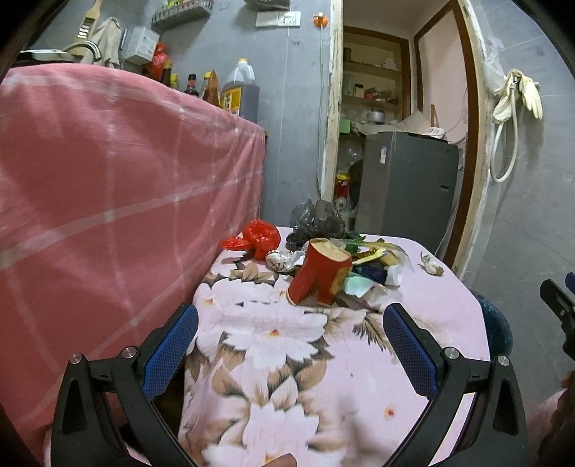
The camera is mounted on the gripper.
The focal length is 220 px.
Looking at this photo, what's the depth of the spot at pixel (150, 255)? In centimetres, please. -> About 19.9 centimetres.
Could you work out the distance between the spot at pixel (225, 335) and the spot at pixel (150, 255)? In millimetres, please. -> About 117 millimetres.
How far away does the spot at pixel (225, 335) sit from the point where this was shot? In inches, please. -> About 8.3 inches.
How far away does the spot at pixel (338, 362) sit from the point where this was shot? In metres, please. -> About 0.187 metres.
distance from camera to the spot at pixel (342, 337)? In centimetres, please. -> About 21.9 centimetres.
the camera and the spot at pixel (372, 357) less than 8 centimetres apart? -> No.
